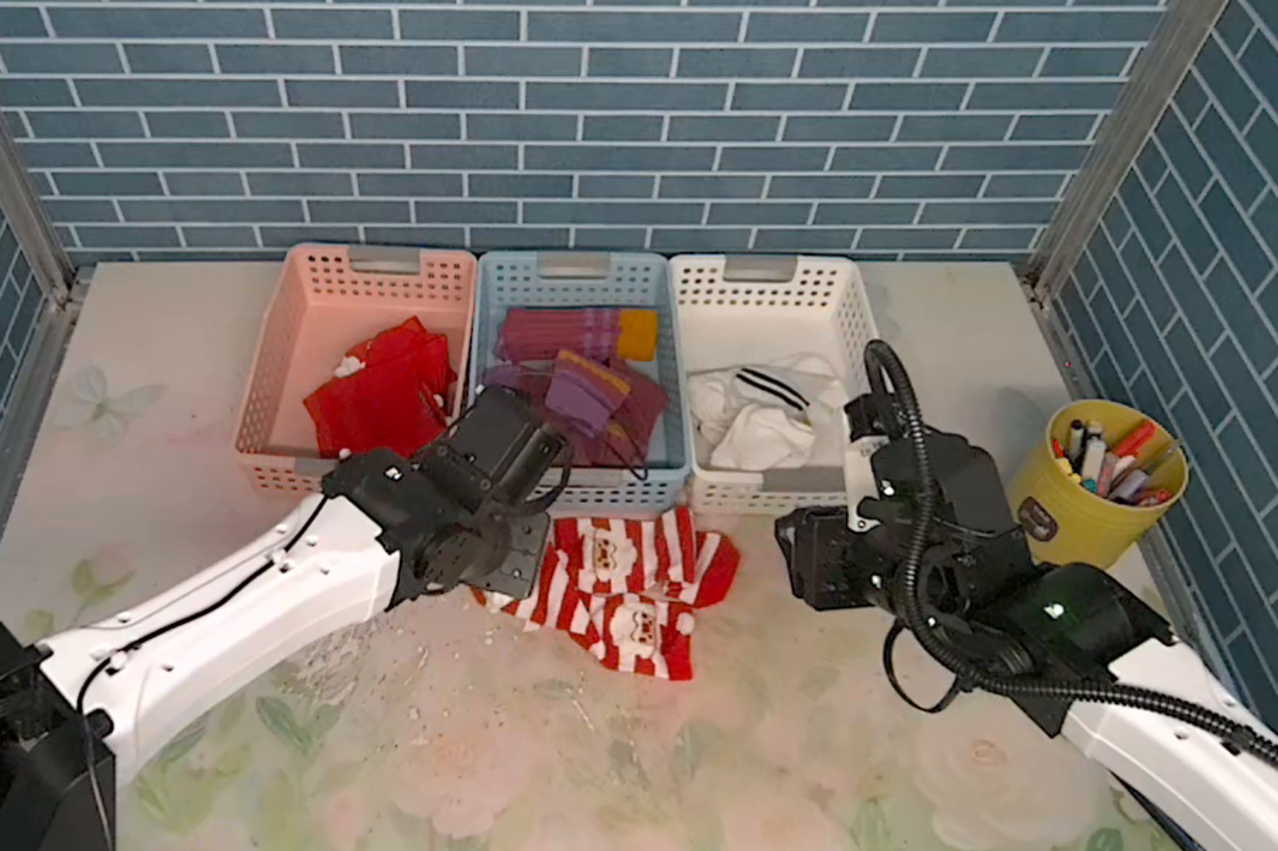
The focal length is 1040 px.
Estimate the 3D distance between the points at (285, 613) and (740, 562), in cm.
56.7
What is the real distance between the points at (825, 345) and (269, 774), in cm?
73.2
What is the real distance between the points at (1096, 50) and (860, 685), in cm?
67.3
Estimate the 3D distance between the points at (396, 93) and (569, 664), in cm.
59.5
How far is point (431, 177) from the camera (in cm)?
115.9
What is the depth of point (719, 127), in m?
1.109
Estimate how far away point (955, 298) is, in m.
1.237
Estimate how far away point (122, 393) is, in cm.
112.3
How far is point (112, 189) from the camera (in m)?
1.178
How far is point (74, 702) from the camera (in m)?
0.446
